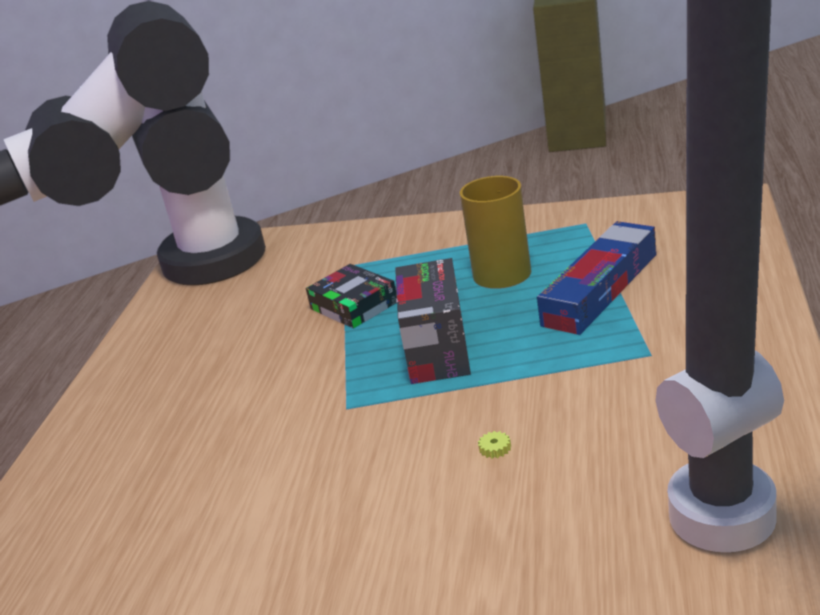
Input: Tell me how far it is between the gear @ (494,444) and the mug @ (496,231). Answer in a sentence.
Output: The distance is about 0.32 meters.
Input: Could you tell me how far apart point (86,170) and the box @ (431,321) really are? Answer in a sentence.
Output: It comes to 0.51 meters.
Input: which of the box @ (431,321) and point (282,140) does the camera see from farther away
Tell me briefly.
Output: Probably point (282,140).
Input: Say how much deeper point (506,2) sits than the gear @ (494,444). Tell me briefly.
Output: Around 2.74 meters deeper.
